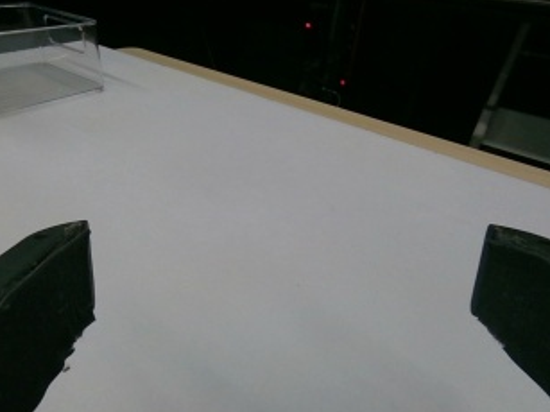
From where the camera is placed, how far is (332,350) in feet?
0.63

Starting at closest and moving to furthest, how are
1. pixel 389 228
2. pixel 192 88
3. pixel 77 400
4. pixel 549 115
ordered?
pixel 77 400 → pixel 389 228 → pixel 192 88 → pixel 549 115

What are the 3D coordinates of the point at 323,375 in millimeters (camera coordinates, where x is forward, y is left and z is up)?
(179, -22, -77)

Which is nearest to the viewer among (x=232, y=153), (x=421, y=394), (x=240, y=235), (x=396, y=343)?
(x=421, y=394)

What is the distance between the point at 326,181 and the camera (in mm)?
323

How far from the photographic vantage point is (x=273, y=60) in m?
1.64

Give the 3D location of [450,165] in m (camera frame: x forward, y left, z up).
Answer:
(0.368, -0.159, 0.037)

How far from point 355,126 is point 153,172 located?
0.839ft

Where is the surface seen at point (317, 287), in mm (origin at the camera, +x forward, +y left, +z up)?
(224, -24, -46)

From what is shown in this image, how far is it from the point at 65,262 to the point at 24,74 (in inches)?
15.41

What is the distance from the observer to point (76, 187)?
281mm

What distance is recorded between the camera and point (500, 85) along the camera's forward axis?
4.634ft

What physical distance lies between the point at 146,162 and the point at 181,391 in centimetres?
20.9

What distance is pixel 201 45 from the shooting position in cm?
147.6

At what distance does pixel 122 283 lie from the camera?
0.687ft

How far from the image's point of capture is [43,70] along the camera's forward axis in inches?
15.13

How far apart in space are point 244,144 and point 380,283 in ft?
0.64

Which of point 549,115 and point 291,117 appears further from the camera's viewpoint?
point 549,115

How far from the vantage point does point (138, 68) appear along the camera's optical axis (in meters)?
0.53

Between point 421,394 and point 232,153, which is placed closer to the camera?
point 421,394

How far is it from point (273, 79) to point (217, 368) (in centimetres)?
162.9

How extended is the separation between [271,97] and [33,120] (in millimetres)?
287
